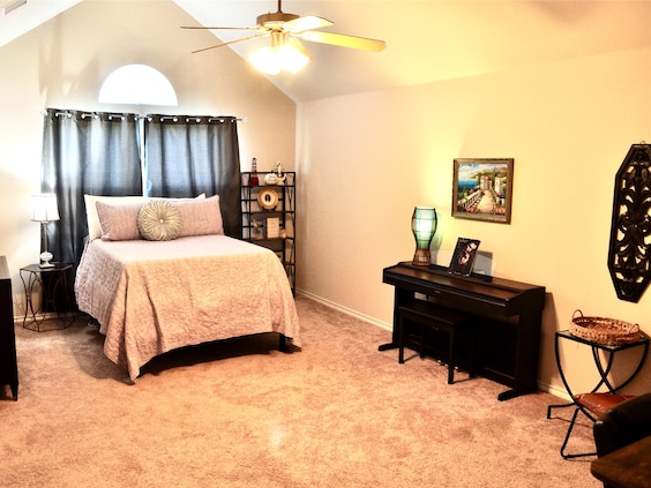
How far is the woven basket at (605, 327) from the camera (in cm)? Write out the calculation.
Endpoints: (570, 319), (641, 337)
True size: about 38.6 cm
Size in pixels = sqrt((641 - 570)^2 + (337 - 319)^2) = 73 px
Focal length: about 590 px
Depth = focal length * true size / size in pixels = 590 * 38.6 / 73 = 312.0 cm
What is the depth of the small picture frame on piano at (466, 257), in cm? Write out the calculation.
Endpoints: (469, 238), (458, 275)
True size: about 26.5 cm
Size in pixels = sqrt((469 - 458)^2 + (275 - 238)^2) = 39 px
Depth = focal length * true size / size in pixels = 590 * 26.5 / 39 = 400.9 cm
